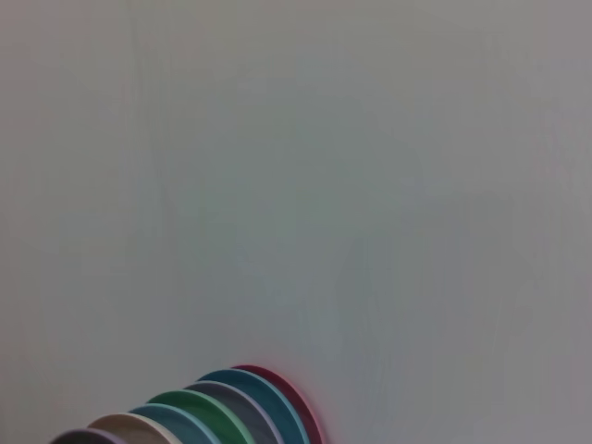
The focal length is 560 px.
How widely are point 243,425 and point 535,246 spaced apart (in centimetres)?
29.7

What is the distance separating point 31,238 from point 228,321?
1.077ft

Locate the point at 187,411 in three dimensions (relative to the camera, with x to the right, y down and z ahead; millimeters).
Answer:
(-103, 169, 507)

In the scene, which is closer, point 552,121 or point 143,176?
point 552,121

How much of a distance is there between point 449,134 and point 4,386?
0.742 metres

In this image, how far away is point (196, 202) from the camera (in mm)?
621

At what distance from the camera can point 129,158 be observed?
66.5cm

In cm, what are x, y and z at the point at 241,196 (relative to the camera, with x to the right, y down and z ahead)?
(-6.4, -2.8, 58.9)

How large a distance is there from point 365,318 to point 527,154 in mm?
205

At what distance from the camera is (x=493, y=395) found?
47.9 centimetres

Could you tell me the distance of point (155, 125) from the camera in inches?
25.10

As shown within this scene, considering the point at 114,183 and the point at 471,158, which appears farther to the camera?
the point at 114,183

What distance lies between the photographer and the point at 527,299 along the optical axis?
45.9cm

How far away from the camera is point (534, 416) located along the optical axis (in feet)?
1.521

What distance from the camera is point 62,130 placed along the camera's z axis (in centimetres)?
71.4

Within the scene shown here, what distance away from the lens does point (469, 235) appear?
476 mm

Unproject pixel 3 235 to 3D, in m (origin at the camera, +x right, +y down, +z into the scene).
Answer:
(-0.415, 0.017, 0.786)

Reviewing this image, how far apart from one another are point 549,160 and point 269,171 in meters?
0.260

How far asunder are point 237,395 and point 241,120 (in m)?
0.273

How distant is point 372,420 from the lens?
0.542 m
